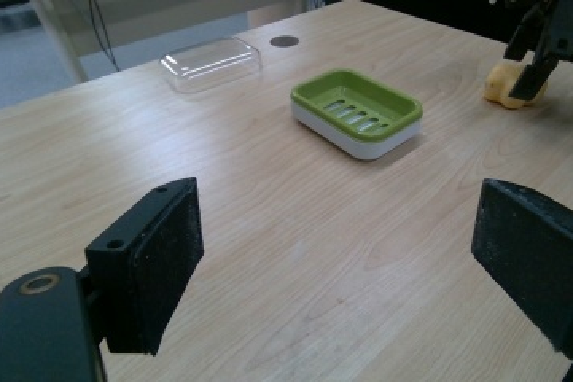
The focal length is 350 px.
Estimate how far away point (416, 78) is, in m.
0.469
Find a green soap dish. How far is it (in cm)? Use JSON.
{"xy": [355, 110], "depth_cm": 40.1}
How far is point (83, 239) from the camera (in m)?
0.294
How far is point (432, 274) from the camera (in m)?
0.256
